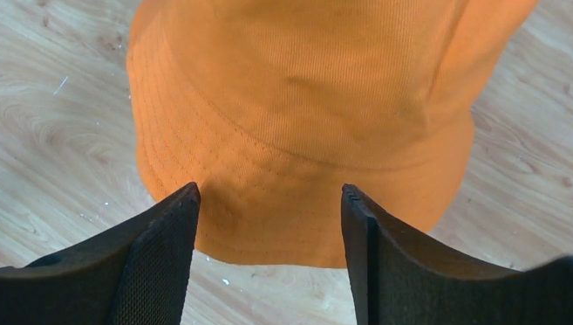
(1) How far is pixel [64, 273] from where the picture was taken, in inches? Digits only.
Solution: 2.5
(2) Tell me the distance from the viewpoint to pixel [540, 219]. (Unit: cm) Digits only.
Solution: 33.2
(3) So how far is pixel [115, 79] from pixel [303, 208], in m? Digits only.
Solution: 0.277
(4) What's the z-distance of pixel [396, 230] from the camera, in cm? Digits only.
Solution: 9.8
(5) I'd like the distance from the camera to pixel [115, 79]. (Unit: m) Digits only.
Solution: 0.355
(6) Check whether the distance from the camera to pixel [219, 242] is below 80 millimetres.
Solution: no
